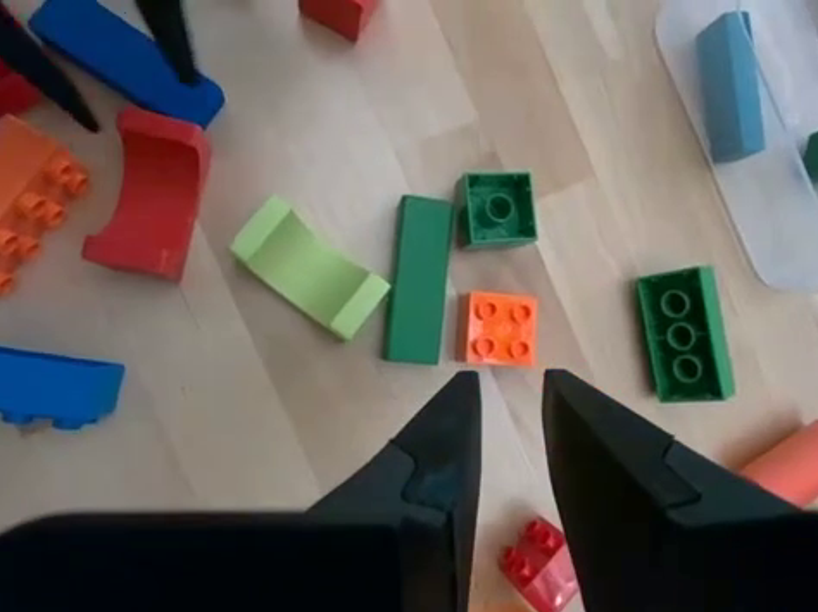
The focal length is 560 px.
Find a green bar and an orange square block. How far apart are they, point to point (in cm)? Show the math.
Green bar: pixel (418, 278), depth ≈ 25.0 cm
Orange square block: pixel (503, 328), depth ≈ 25.2 cm
Offset across the image ≈ 4.4 cm
Depth offset = 25.2 - 25.0 = 0.2 cm
Straight-line distance = sqrt(offset across the image^2 + depth offset^2) = sqrt(4.4^2 + 0.2^2) = 4.4 cm
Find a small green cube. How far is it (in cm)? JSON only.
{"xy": [499, 207], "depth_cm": 26.1}
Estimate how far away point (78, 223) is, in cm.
23.1
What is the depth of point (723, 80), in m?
0.291
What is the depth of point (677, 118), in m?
0.307
